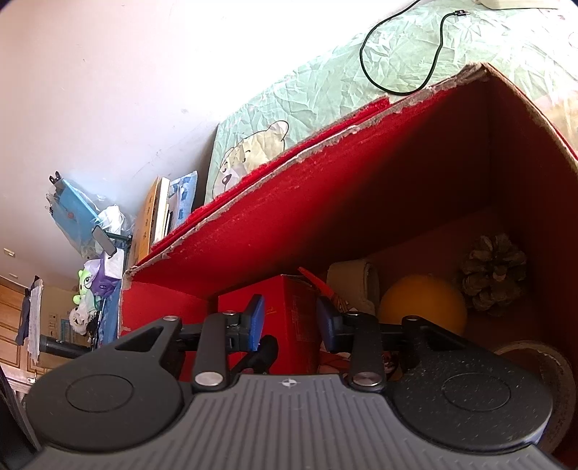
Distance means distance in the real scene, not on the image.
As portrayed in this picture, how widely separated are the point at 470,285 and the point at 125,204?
0.855 metres

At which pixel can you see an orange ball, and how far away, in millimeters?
(422, 303), 133 millimeters

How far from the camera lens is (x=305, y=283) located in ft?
0.736

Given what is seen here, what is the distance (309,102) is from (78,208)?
69.4cm

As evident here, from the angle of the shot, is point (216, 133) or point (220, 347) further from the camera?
point (216, 133)

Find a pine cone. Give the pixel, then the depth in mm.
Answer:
[493, 274], 123 mm

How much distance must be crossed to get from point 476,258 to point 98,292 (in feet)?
2.882

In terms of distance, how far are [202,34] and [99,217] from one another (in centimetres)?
55.1

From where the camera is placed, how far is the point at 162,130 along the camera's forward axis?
1.728 feet

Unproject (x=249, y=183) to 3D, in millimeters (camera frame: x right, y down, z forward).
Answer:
(-22, -27, 141)

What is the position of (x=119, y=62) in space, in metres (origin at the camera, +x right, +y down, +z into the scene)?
(-0.328, -0.329, 0.358)

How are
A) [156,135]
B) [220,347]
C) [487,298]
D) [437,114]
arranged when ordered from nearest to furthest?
[220,347] < [437,114] < [487,298] < [156,135]

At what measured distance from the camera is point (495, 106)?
0.087m

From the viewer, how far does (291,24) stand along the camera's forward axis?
14.06 inches

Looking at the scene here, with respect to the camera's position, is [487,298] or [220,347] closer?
[220,347]

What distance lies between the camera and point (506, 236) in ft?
0.428

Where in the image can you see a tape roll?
(542, 365)

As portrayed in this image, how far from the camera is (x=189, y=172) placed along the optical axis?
25.54 inches

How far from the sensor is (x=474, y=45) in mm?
218

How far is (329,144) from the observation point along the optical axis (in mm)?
118
